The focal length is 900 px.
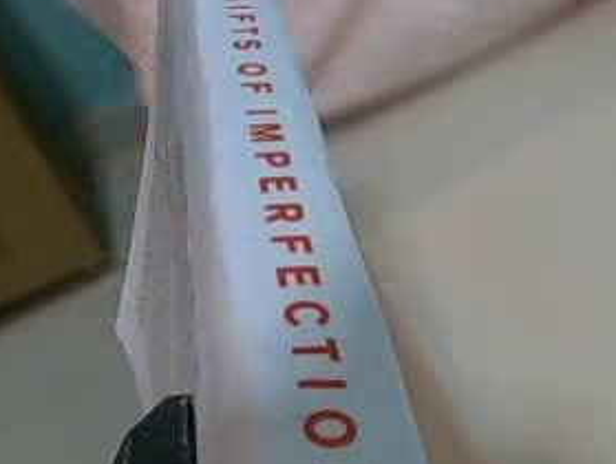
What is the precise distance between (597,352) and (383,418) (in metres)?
0.34

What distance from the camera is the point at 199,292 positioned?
0.10 metres

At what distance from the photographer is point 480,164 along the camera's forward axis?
48.0 cm

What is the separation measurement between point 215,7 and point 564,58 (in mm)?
405

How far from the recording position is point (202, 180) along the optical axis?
109 millimetres

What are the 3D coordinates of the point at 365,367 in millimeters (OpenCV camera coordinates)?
(5, 12, 82)

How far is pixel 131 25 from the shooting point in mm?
529

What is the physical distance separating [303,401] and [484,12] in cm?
45.4

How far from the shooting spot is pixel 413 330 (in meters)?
0.43

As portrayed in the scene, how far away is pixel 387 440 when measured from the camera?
0.07 metres

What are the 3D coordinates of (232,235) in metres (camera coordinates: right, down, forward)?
(-0.008, 0.000, 0.097)

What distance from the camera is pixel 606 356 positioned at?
15.45 inches

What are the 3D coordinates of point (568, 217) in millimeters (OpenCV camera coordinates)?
(120, -6, 447)

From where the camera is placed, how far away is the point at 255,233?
98 millimetres

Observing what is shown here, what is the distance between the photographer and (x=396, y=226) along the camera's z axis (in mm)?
466

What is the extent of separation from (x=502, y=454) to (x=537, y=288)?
8.0 cm
